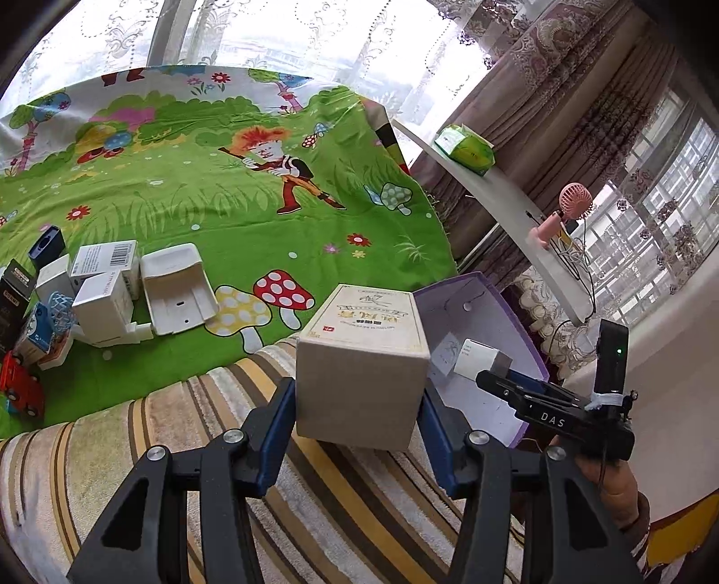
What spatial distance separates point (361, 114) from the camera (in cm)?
42.5

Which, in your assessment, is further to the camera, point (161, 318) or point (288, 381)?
point (161, 318)

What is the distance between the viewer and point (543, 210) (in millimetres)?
1127

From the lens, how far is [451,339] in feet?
1.479

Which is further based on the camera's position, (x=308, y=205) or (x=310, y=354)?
(x=308, y=205)

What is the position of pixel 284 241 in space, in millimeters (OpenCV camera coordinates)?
(-84, -83, 318)

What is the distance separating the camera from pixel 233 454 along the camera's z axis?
6.6 centimetres

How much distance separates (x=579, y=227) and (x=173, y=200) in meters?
1.174

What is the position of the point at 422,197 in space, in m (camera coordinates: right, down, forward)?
(0.118, -0.197, 0.446)

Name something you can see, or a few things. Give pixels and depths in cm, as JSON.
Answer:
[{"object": "beige box", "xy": [364, 359], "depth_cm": 9.8}]

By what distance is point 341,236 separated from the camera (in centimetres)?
36.8

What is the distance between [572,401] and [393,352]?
21.6cm

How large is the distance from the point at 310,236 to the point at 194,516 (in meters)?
0.320

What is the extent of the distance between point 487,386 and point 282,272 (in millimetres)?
241

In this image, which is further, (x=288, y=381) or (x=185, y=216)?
(x=185, y=216)

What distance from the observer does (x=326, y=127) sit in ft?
1.444

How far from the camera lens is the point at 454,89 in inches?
26.99

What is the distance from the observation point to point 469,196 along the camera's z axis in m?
1.130
